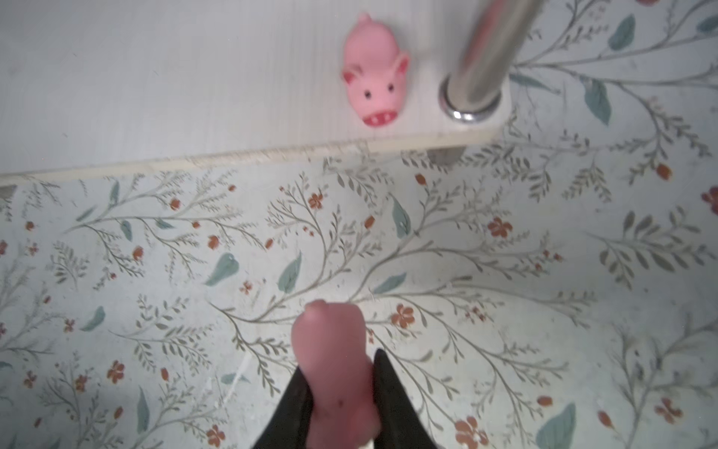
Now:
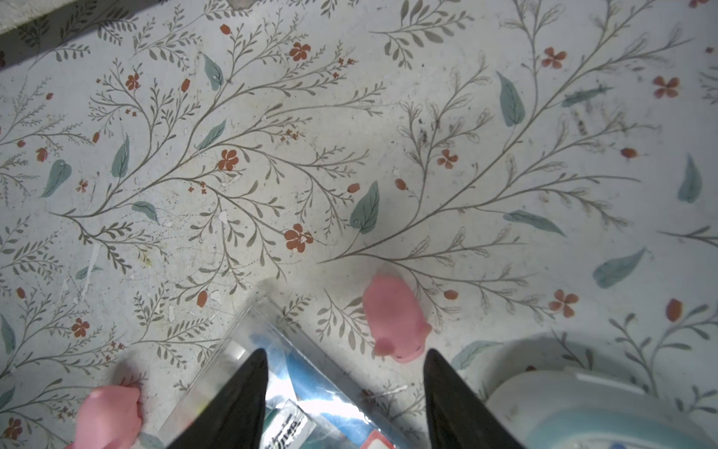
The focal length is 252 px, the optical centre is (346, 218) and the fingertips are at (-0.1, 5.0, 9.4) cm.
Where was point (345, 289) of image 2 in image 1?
out of view
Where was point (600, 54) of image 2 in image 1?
out of view
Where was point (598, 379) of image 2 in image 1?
out of view
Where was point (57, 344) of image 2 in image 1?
[188, 444]
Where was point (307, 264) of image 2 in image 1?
out of view
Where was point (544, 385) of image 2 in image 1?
out of view
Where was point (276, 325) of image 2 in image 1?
out of view
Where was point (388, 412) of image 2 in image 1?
out of view
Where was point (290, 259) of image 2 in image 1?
out of view
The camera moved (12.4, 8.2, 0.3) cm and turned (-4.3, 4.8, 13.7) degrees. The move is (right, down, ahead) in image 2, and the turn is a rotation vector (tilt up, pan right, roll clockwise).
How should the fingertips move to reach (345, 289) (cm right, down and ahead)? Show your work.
In image 1: out of view, so can't triangulate
Depth by eye ≈ 16.4 cm
Right of the camera ≈ 0.0 cm
Down from the camera ≈ 4.3 cm
From the fingertips = (right, down, depth) - fingertips = (0.0, 4.3, 16.4) - (-0.1, 5.0, 9.4) = (0.1, -0.7, 7.0) cm
Is that point where the fingertips would close? no
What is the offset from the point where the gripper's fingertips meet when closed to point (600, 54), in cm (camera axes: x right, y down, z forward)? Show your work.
In image 1: out of view, so can't triangulate
Depth by eye ≈ 15.4 cm
Right of the camera ≈ 15.6 cm
Down from the camera ≈ -9.4 cm
From the fingertips = (right, down, depth) - fingertips = (15.6, -9.4, 15.4) - (-0.1, 5.0, 9.4) = (15.7, -14.4, 6.0) cm
Is that point where the fingertips would close? no
